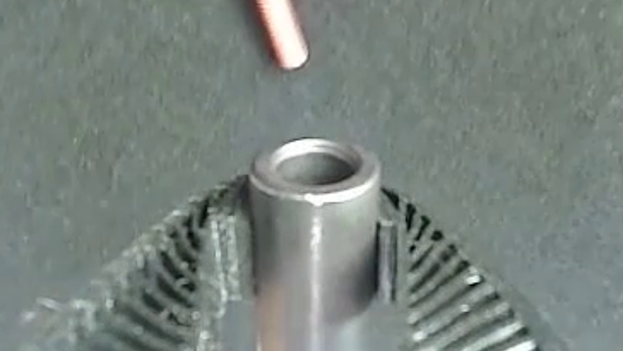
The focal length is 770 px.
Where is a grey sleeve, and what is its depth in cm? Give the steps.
Location: (314, 274)
Opposite edges: (254, 267), (377, 267)
Size in the image = 377 - 254 = 123 px
Physical size ~ 2.0 cm
Depth = focal length * physical size / size in the image = 770 * 2.0 / 123 = 12.5 cm
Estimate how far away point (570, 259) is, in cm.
26.6
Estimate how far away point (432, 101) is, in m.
0.246
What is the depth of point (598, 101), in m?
0.250
